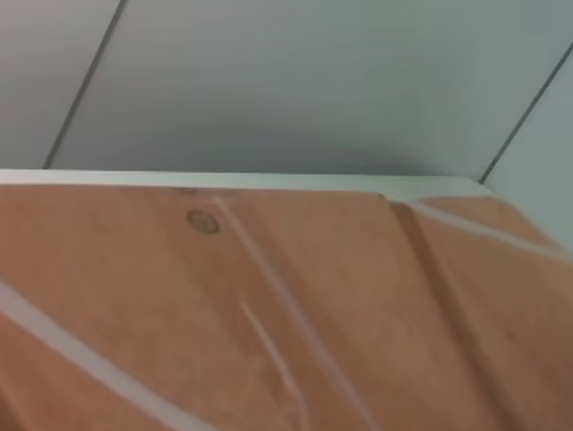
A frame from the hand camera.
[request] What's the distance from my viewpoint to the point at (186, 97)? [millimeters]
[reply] 746 millimeters
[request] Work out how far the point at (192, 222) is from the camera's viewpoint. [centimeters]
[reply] 62.8 centimeters
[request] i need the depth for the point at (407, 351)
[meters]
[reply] 0.634 meters
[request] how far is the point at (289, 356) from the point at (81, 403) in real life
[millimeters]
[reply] 142 millimeters
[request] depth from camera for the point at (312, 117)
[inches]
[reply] 32.3 inches
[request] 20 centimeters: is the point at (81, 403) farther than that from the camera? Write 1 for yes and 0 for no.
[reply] 1
